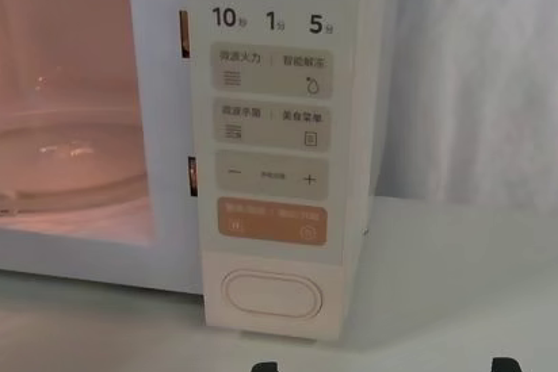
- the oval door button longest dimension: 5.8 centimeters
